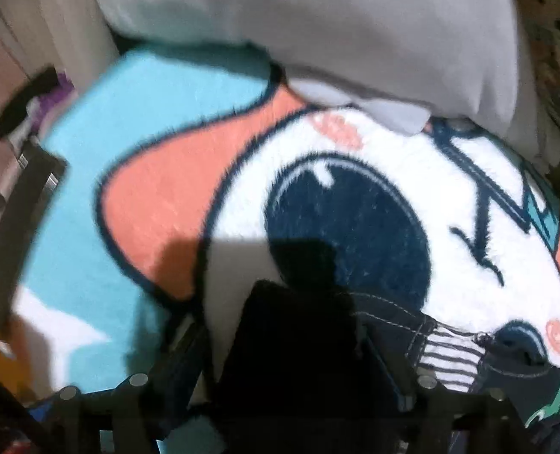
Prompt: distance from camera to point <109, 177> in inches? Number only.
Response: 5.6

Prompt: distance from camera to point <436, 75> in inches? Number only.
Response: 4.6

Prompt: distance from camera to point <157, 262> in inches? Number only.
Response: 4.9

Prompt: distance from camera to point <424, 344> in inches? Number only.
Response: 4.4

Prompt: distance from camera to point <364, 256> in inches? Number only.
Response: 5.1

